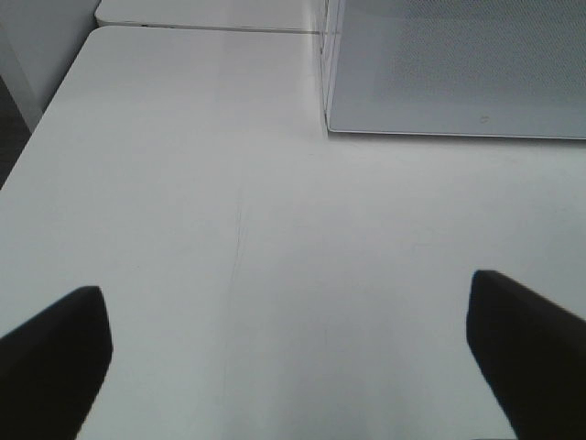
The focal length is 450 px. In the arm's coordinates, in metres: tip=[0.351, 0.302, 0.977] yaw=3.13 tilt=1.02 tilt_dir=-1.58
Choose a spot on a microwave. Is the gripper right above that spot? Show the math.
Microwave: pixel (458, 64)
Spot straight below the gripper: below the image
Offset right in the image ~ 0.175 m
Offset up in the image ~ 0.345 m
Image right, in the arm's axes = (cos(yaw), sin(yaw)) = (cos(3.13), sin(3.13)) = (-1.000, 0.012)
Image up, in the arm's axes = (-sin(yaw), cos(yaw)) = (-0.012, -1.000)
Move = offset right * image right + offset up * image up = 0.175 * (-1.000, 0.012) + 0.345 * (-0.012, -1.000) = (-0.179, -0.343) m
Target = tip + move = (0.351, 0.302) + (-0.179, -0.343) = (0.172, -0.041) m
Distance to move = sqrt((-0.179)**2 + (-0.343)**2) = 0.387 m
Lined up (within 0.02 m)? 0.387 >= 0.02, so no
